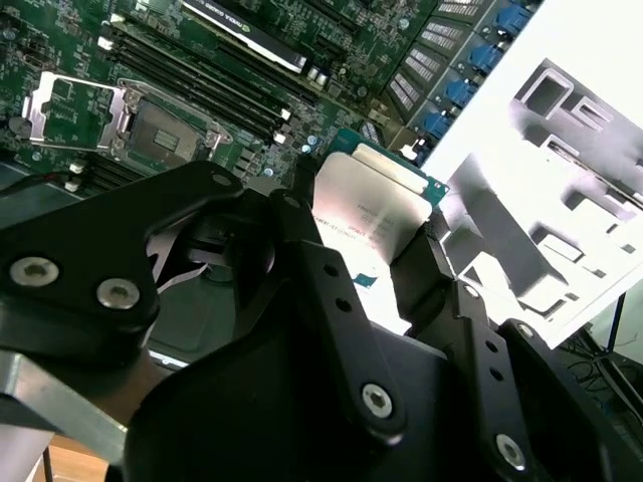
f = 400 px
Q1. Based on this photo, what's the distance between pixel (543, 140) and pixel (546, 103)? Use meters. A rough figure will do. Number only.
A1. 0.04

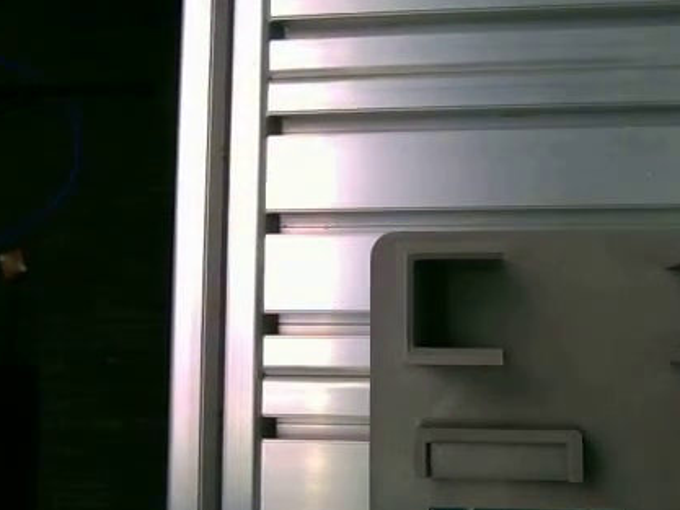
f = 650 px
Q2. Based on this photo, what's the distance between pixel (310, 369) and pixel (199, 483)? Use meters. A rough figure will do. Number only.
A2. 0.06

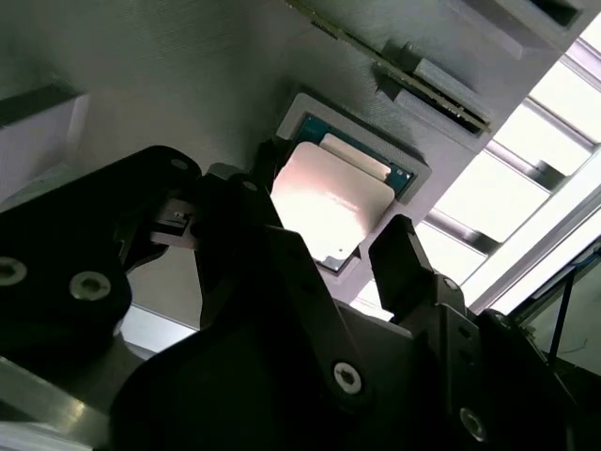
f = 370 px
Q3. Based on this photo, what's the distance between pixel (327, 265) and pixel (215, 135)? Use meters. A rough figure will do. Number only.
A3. 0.07

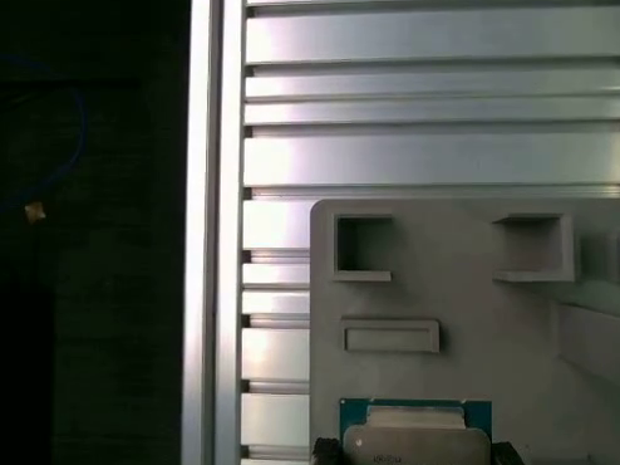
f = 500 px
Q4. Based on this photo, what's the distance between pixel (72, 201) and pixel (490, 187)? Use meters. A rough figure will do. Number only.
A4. 1.21

